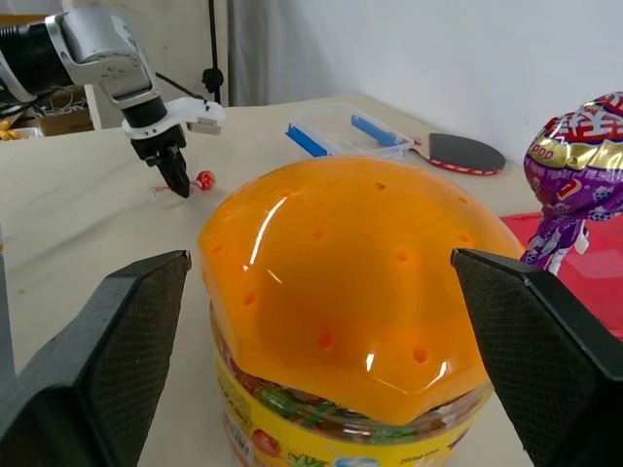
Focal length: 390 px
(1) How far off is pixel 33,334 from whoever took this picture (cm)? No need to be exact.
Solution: 32 centimeters.
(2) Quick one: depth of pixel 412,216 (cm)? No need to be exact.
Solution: 14 centimeters.
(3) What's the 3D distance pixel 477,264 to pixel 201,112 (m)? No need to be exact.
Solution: 0.41 meters.
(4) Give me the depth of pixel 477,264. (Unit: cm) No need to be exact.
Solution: 9 centimeters.
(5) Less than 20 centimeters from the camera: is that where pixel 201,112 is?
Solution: No.
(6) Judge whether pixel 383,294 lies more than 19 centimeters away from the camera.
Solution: No.
